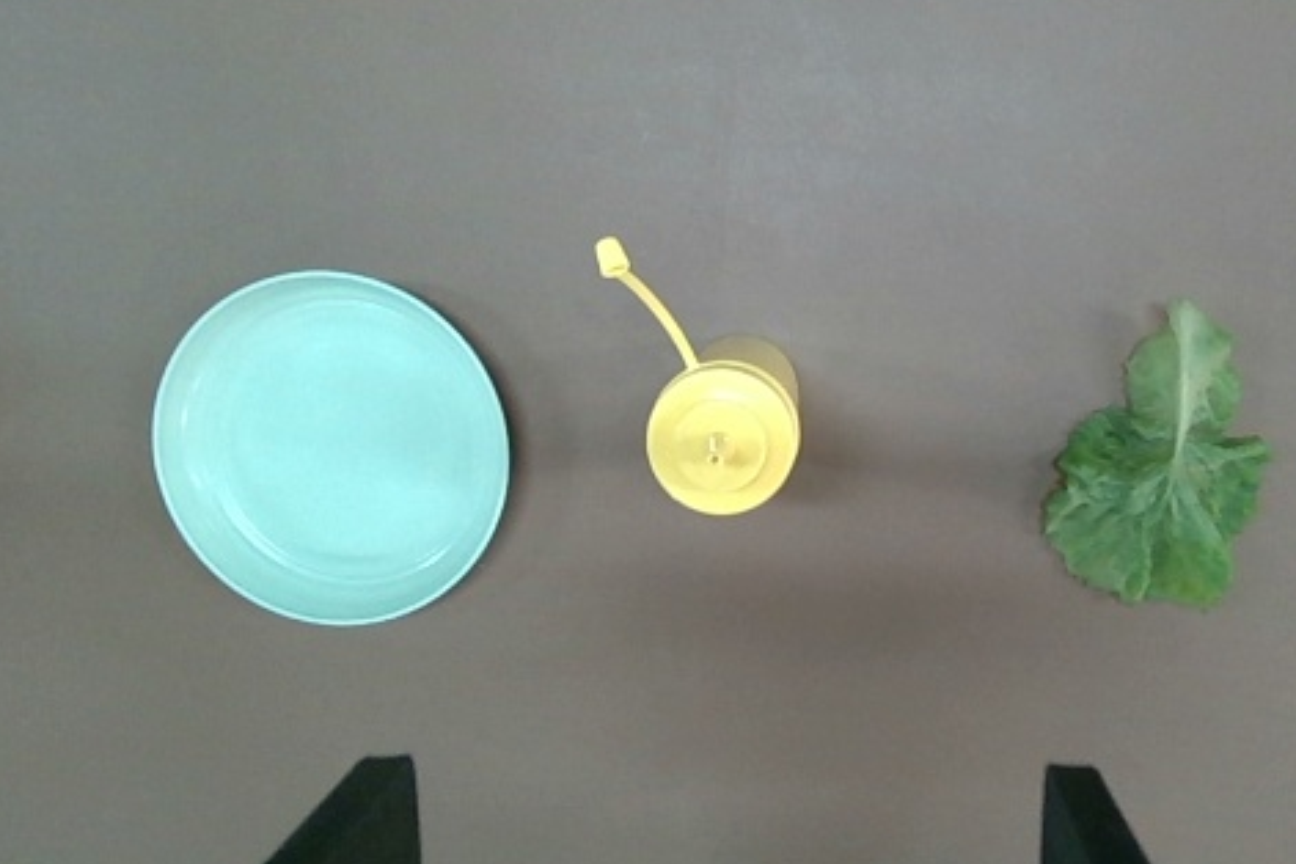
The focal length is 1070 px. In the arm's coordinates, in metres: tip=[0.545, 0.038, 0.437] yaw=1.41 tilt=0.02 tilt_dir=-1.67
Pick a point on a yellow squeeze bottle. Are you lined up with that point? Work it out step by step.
Yellow squeeze bottle: at (722, 430)
Where the gripper would land: (803, 419)
Gap right in the picture ~ -0.029 m
Gap up in the picture ~ 0.018 m
Picture right, in the arm's axes = (cos(yaw), sin(yaw)) = (cos(1.41), sin(1.41)) = (0.160, 0.987)
Picture up, in the arm's axes = (-sin(yaw), cos(yaw)) = (-0.987, 0.160)
Move = gap right * picture right + gap up * picture up = -0.029 * (0.160, 0.987) + 0.018 * (-0.987, 0.160) = (-0.022, -0.026) m
Goal = tip + move = (0.545, 0.038) + (-0.022, -0.026) = (0.523, 0.012) m
Length of the move = sqrt((-0.022)**2 + (-0.026)**2) = 0.034 m
Lined up (within 0.02 m)? 0.034 >= 0.02, so no
